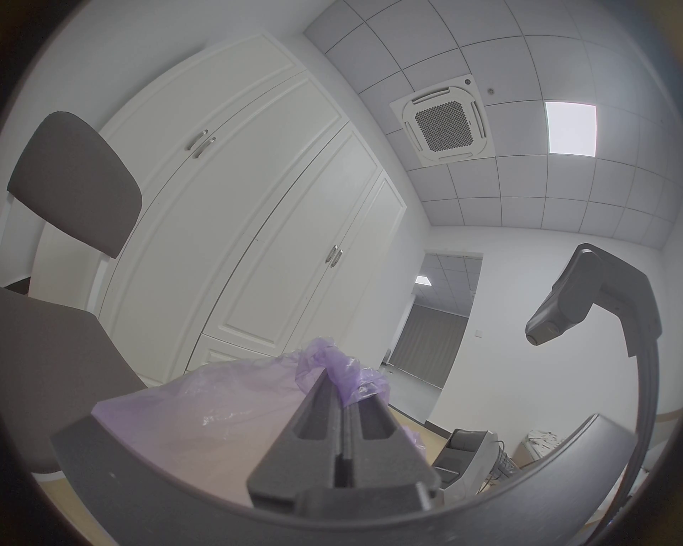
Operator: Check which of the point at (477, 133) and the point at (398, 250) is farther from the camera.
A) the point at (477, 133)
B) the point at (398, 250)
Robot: B
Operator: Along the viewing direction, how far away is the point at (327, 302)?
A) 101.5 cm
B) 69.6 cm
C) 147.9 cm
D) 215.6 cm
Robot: A
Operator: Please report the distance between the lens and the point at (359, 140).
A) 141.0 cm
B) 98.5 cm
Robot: B
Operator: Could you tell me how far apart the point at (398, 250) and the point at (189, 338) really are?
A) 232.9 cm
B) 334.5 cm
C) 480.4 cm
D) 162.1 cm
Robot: A
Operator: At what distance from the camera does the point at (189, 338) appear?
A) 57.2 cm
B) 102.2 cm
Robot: A
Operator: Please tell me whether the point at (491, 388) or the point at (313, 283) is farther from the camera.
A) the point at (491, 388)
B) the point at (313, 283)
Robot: A
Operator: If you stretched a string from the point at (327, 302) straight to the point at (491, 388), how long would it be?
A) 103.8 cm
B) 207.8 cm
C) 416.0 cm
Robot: B
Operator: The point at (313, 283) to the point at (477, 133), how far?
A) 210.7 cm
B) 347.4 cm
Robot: A
